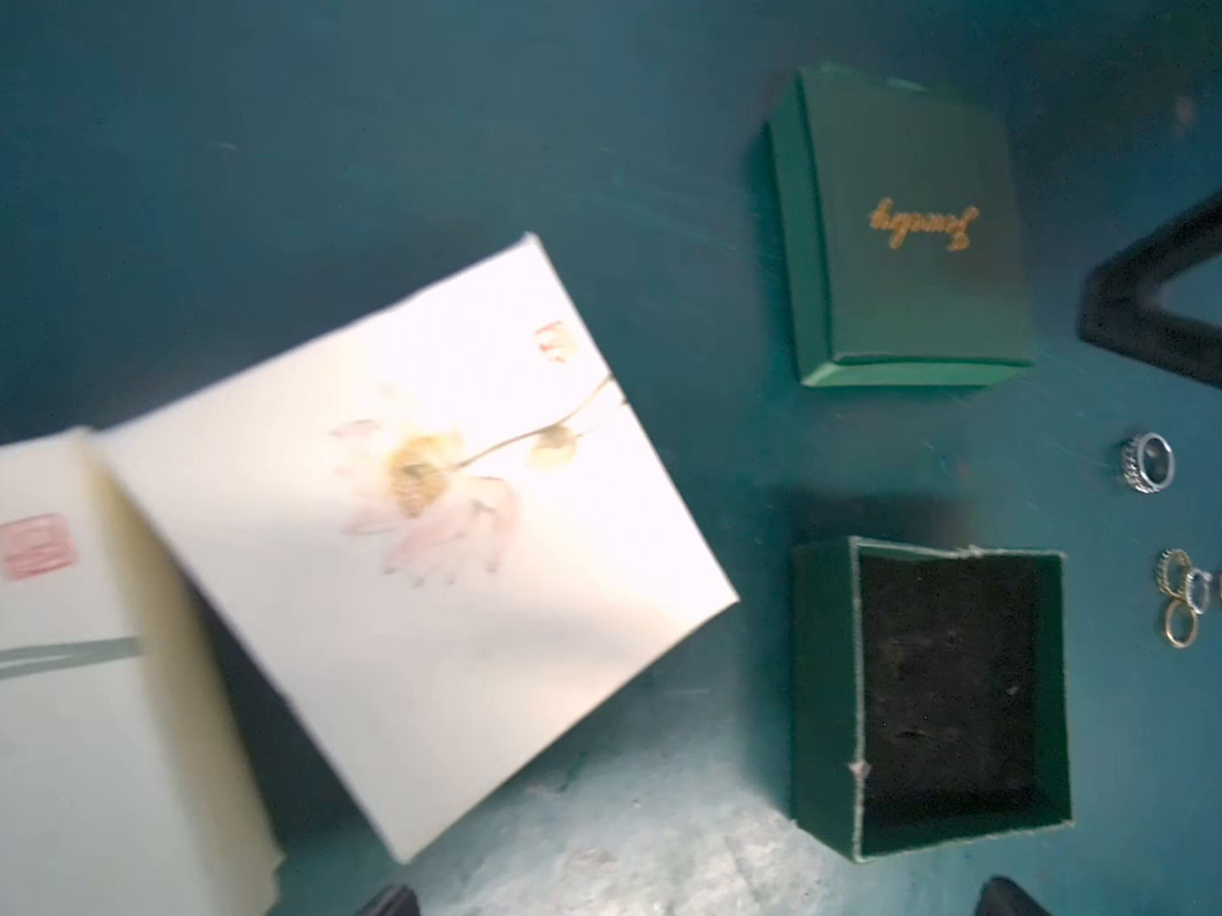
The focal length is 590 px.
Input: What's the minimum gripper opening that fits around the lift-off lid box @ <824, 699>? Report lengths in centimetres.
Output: I'd put it at 8.8 centimetres.
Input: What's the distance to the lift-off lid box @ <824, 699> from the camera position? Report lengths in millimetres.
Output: 168 millimetres.
